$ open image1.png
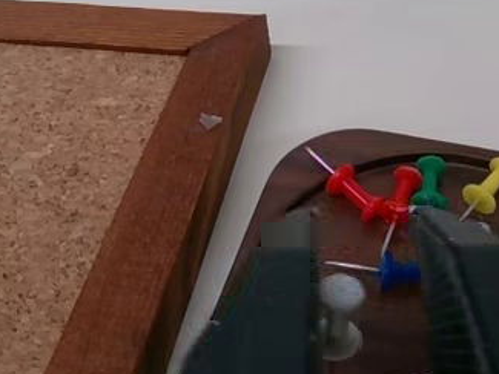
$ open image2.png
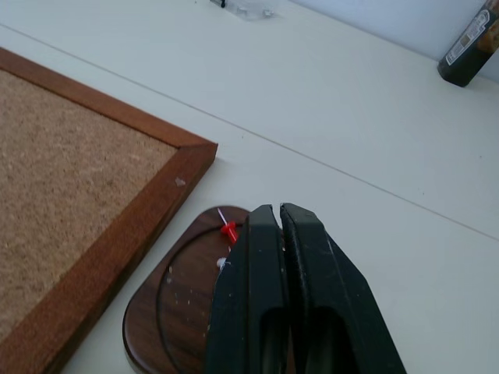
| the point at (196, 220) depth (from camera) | 16.6 cm. |
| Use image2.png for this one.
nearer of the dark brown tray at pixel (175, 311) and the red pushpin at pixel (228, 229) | The dark brown tray. |
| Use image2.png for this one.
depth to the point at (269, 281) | 6.3 cm. |
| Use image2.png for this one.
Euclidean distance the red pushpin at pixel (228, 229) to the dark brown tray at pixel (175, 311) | 5.0 cm. |
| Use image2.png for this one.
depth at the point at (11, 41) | 25.2 cm. |
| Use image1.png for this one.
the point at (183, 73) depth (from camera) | 17.4 cm. |
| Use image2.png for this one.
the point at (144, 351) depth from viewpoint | 11.9 cm. |
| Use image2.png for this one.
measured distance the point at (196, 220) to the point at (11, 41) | 23.9 cm. |
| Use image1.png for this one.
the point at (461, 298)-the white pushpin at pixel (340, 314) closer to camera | The point at (461, 298). |
